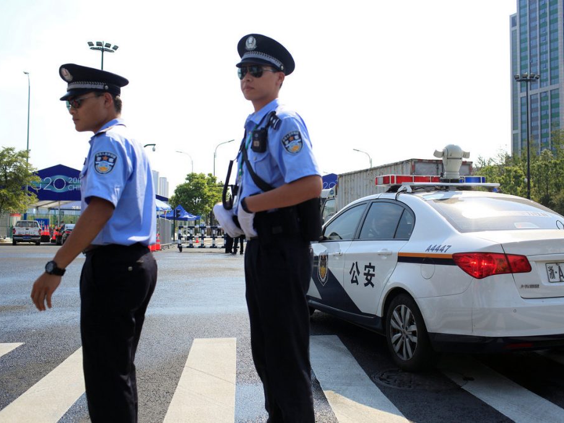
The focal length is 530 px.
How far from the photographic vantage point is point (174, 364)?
456 centimetres

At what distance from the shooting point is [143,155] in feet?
7.89

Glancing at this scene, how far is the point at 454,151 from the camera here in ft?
21.3

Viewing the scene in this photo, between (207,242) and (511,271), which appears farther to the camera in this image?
(207,242)

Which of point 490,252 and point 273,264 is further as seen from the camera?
point 490,252

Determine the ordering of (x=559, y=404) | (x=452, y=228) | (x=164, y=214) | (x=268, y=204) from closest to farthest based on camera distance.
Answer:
(x=268, y=204), (x=559, y=404), (x=452, y=228), (x=164, y=214)

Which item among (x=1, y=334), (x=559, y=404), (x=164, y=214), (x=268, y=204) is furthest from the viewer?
(x=164, y=214)

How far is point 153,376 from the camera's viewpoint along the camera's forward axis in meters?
4.20

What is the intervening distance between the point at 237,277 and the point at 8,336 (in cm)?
606

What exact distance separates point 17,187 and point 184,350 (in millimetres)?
35994

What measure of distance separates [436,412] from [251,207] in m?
2.13

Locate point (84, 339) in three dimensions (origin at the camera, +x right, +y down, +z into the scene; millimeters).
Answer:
(-815, 529, 2188)

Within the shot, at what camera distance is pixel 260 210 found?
217 cm

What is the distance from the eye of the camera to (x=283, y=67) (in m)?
2.47

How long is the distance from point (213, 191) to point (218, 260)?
56.7 metres

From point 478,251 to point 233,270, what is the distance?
32.1 ft

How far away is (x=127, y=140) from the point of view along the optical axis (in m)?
2.31

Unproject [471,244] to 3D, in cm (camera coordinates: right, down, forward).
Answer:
(141, 24, 389)

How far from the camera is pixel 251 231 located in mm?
2251

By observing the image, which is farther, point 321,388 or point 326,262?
point 326,262

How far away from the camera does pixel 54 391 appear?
3869 mm

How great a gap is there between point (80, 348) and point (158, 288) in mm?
4403

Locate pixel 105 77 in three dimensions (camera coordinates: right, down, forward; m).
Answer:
(-0.82, -0.62, 2.47)
